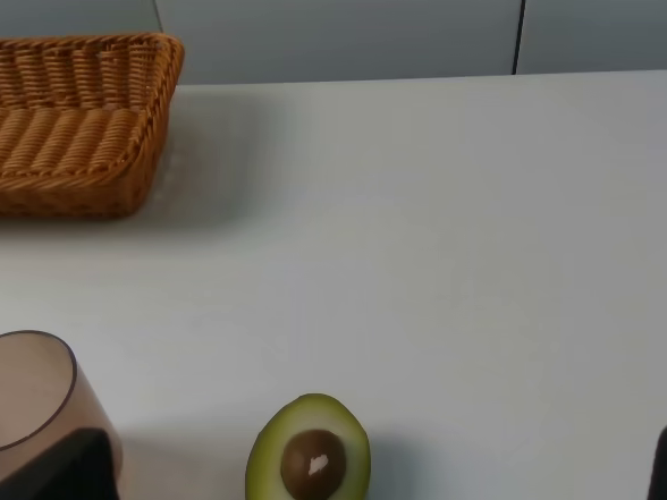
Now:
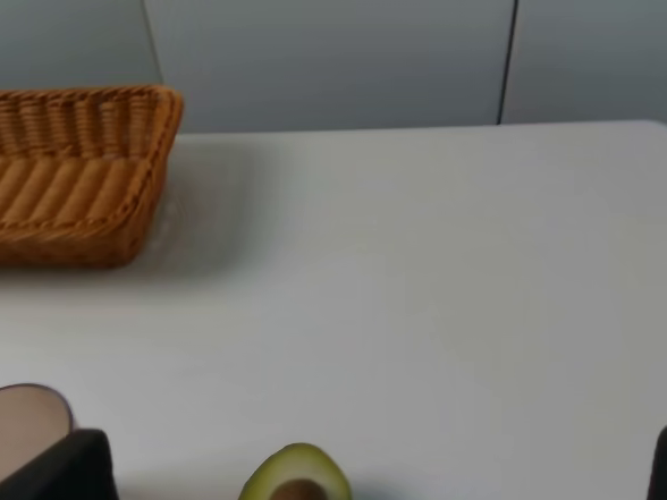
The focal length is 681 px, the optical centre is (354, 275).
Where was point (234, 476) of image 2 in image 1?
[246, 429]
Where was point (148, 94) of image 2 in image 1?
[147, 42]
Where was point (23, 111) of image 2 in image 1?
[19, 61]
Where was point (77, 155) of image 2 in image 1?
[76, 106]
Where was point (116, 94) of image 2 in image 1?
[114, 42]
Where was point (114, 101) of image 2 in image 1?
[112, 49]
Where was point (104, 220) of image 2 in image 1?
[105, 168]
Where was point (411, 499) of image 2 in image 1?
[429, 450]
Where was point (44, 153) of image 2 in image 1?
[42, 103]
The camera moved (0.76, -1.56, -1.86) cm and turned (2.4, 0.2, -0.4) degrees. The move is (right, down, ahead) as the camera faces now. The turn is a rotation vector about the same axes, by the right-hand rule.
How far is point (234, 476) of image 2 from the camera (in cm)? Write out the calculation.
In image 1: (246, 429)
Lens distortion: small
Without the rotation = (246, 429) rotated by (-2.4, -0.2, 0.4) degrees = (241, 459)
Parallax in y = 459 - 476 = -17 px
Pixels from centre = 459 - 275 = 184 px
Depth = (focal length * move down - pixels from centre * move ahead) / parallax = (681 * (-1.56) - 184 * (-1.86)) / (-17) = (-1062.36 - (-342.24)) / (-17) = -720.12 / (-17) = 42.4 cm
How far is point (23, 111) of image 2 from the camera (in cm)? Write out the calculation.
In image 1: (19, 61)
Lens distortion: small
Without the rotation = (19, 61) rotated by (-2.4, -0.2, 0.4) degrees = (22, 89)
Parallax in y = 89 - 111 = -22 px
Pixels from centre = 89 - 275 = -186 px
Depth = (focal length * move down - pixels from centre * move ahead) / parallax = (681 * (-1.56) - (-186) * (-1.86)) / (-22) = (-1062.36 - 345.96) / (-22) = -1408.32 / (-22) = 64.0 cm
